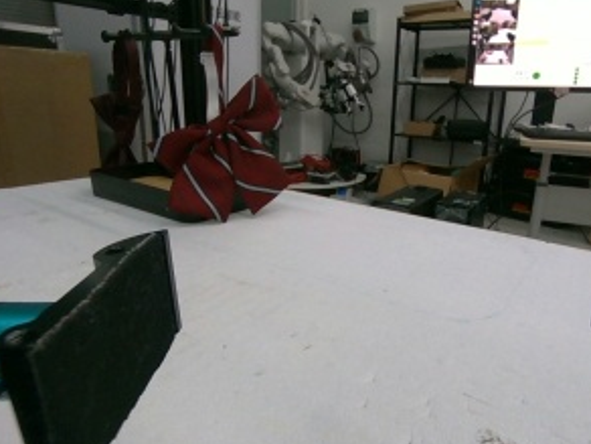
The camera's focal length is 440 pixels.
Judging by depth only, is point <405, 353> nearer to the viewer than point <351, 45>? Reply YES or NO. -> YES
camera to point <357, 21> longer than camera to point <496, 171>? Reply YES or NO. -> YES
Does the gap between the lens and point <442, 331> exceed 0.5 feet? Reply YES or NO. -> YES
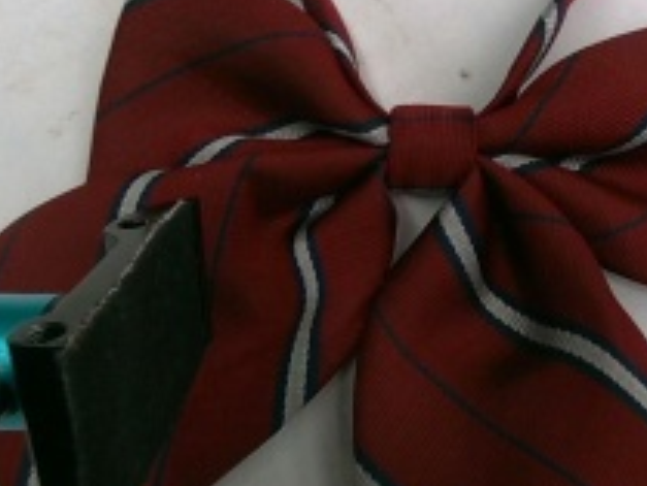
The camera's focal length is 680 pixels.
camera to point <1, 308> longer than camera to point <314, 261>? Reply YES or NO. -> NO
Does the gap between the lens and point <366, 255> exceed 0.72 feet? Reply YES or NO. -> NO
